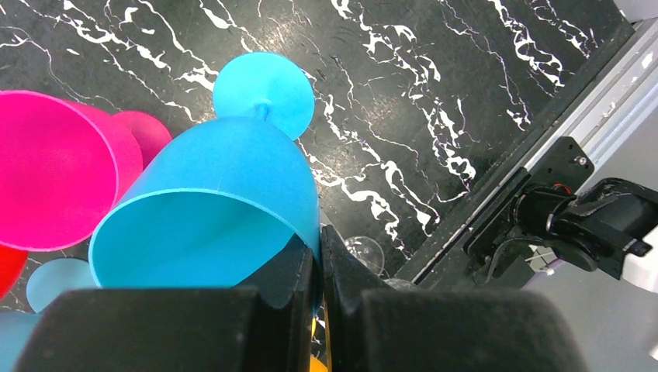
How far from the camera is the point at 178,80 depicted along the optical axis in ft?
1.07

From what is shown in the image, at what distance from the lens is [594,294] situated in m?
0.49

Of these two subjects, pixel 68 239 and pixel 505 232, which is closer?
pixel 68 239

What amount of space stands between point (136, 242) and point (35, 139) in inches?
5.66

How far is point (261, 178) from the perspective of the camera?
0.11m

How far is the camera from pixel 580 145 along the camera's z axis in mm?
438

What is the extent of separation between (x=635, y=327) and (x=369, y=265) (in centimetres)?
46.9

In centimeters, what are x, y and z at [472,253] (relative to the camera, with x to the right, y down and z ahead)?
(19.3, 8.2, 42.9)

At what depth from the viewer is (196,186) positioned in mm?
96

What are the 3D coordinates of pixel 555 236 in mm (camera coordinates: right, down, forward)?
(243, 50, 347)

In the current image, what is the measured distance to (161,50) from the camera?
0.32 meters

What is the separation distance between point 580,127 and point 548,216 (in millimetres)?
155

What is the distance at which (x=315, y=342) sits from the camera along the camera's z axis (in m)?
0.41

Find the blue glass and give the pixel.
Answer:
(226, 178)

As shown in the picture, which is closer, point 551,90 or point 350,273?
point 350,273

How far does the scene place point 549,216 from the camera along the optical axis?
1.188 feet

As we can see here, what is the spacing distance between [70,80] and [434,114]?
1.222 feet

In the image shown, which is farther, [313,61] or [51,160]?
[313,61]
